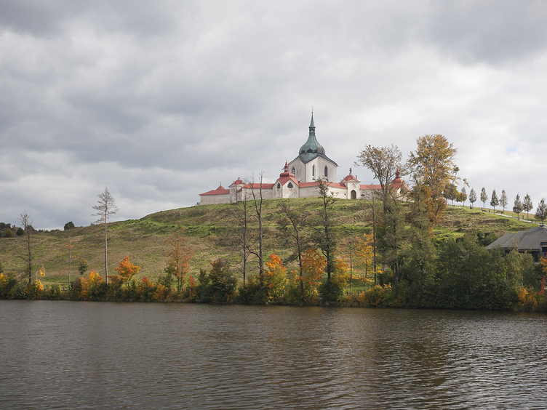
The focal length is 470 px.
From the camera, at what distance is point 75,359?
66.0ft

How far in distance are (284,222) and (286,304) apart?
28.1 feet

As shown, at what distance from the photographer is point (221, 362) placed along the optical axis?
19245 mm

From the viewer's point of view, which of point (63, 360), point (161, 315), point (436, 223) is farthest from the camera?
point (436, 223)

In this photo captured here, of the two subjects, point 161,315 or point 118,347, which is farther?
point 161,315

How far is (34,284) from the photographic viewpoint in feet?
201

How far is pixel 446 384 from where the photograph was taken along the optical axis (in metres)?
15.7

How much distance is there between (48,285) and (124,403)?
59.3 meters

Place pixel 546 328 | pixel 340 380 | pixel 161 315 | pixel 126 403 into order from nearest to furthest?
pixel 126 403 < pixel 340 380 < pixel 546 328 < pixel 161 315

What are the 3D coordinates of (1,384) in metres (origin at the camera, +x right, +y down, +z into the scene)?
(-9.07, 5.99, 15.77)

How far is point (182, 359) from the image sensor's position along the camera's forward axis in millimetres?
19966

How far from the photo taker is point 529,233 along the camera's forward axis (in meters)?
61.1

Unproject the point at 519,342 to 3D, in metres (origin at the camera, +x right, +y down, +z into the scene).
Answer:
(12.65, 7.05, 23.75)

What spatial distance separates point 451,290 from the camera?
4211cm

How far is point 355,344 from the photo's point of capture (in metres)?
23.4

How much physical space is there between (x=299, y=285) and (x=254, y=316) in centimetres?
1234

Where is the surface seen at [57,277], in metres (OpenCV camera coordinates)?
(-34.29, 11.53, 74.97)

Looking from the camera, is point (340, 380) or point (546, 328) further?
point (546, 328)

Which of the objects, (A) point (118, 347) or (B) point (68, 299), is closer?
(A) point (118, 347)

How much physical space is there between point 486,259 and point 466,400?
3012 centimetres

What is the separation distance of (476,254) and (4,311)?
43.0m

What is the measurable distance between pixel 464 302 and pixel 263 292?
786 inches

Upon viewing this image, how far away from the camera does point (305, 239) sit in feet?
159
